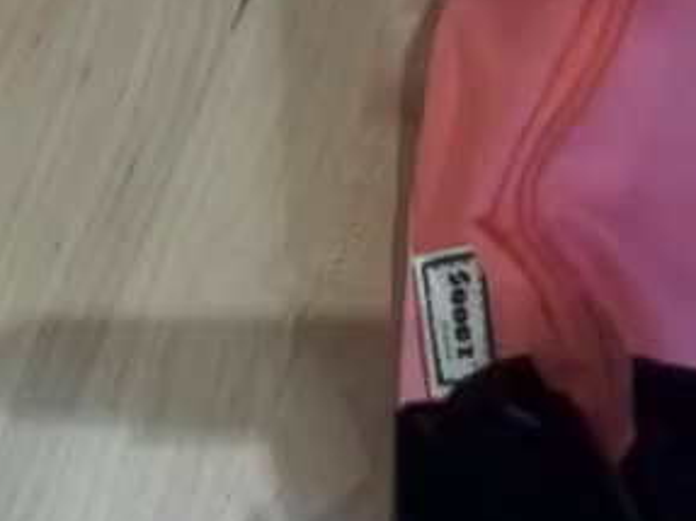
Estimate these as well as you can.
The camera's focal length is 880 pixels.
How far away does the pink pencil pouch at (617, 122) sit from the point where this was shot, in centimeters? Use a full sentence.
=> The estimated depth of the pink pencil pouch at (617, 122) from the camera is 18.8 cm.
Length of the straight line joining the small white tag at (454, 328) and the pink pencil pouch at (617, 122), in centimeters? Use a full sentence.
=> The pink pencil pouch at (617, 122) lies at a distance from the small white tag at (454, 328) of about 5.7 cm.
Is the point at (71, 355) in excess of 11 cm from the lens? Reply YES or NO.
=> YES.
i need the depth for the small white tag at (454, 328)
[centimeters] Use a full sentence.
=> Along the camera's viewing axis, the small white tag at (454, 328) is 19.9 cm out.
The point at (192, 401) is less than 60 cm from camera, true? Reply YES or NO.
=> YES.
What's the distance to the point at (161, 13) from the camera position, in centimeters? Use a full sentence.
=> The estimated depth of the point at (161, 13) from the camera is 26.9 cm.
